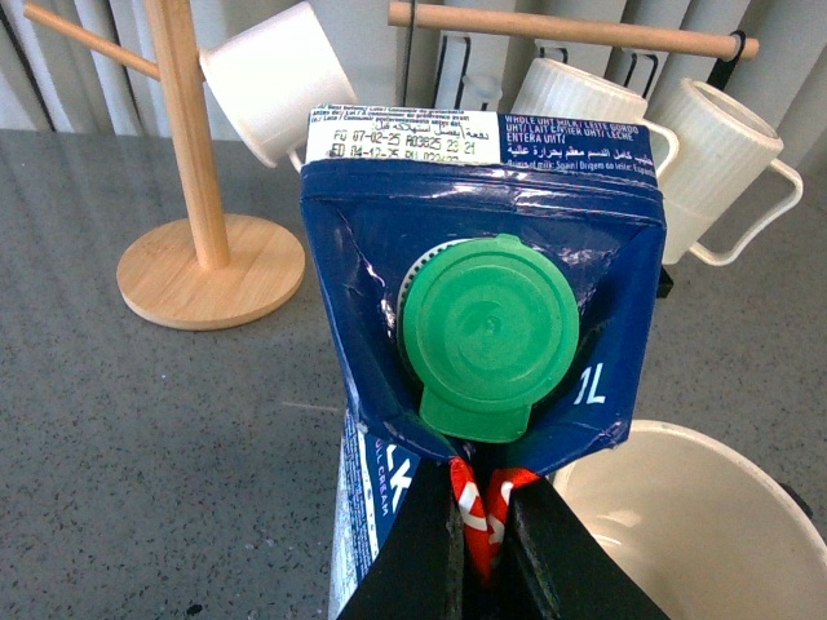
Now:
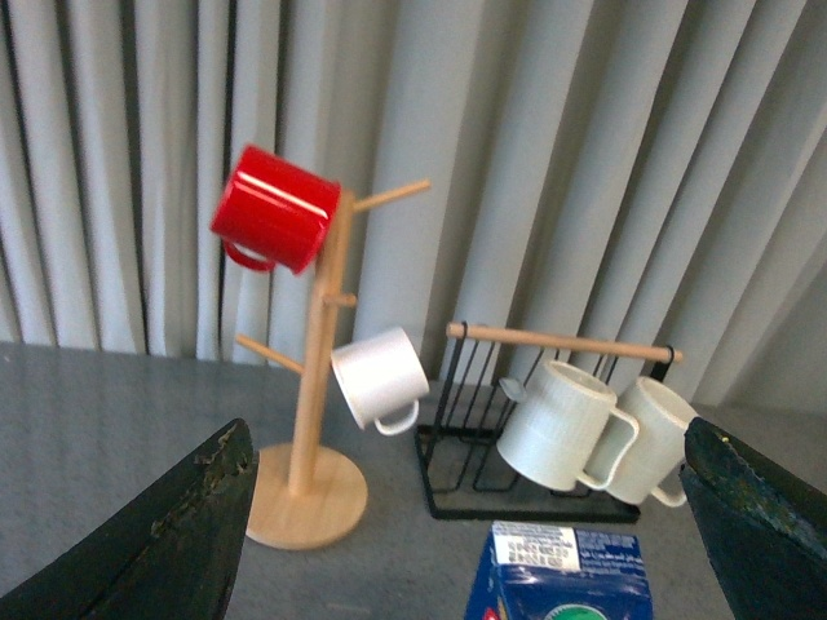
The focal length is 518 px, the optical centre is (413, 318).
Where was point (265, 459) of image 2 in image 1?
[174, 233]
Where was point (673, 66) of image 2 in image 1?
out of view
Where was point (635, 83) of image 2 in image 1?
out of view
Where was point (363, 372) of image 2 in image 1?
[246, 68]
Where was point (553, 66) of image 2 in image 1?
out of view
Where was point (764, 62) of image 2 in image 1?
out of view
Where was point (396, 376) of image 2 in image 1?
[297, 71]
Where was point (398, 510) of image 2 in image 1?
hidden
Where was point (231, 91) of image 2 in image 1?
out of view
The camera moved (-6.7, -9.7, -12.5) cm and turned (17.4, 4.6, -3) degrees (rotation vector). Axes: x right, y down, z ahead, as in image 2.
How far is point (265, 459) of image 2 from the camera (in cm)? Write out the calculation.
Same point in image 1: (174, 233)
Lens distortion: small
Corrected for the turn = (174, 233) rotated by (-17.4, -4.6, 3) degrees = (124, 377)
Shift in x = 124 - 265 = -141 px
Pixels from centre = 124 - 413 = -289 px
Depth = (focal length * move right - pixels from centre * move ahead) / shift = (518 * (-6.7) - (-289) * (-12.5)) / (-141) = (-3470.6 - 3612.5) / (-141) = -7083.1 / (-141) = 50.2 cm
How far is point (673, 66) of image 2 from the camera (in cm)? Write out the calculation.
Same point in image 1: out of view, so can't triangulate
Depth by eye: about 57.3 cm
